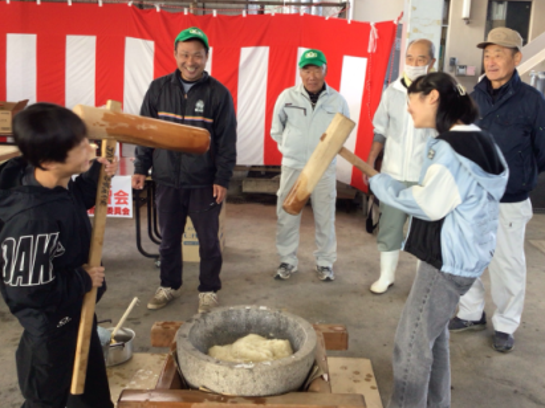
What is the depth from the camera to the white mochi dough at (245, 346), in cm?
180.8
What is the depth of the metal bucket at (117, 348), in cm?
255.9
